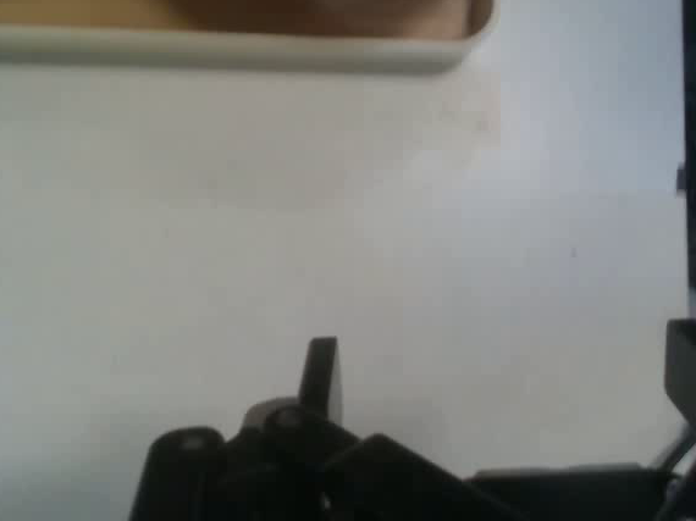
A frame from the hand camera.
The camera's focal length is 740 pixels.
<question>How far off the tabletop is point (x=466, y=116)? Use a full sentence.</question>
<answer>Point (x=466, y=116) is 0 mm above the tabletop.</answer>
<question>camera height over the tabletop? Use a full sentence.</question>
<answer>The camera is 328 mm above the tabletop.</answer>
